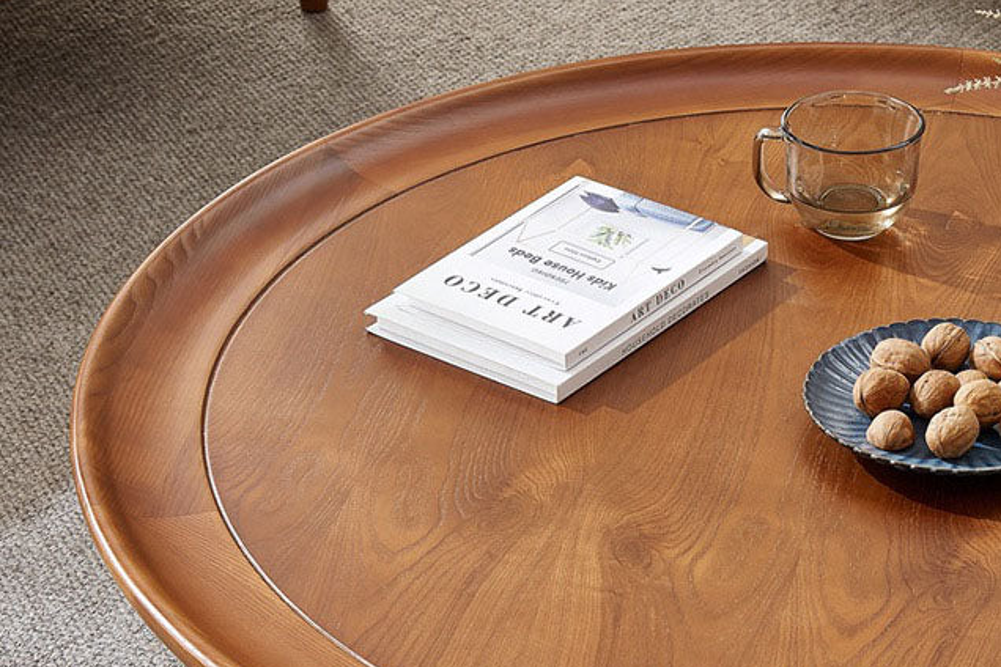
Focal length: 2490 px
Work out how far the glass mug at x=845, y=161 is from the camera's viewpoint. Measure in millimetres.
1794 mm.
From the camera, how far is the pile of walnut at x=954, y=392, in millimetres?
1607 mm.
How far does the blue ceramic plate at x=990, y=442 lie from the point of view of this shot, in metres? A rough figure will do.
1.60 m.
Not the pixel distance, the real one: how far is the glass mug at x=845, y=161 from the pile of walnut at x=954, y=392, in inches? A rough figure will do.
11 in.
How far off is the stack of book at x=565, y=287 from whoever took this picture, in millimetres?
1737 mm.
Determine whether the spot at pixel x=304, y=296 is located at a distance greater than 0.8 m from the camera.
Yes.
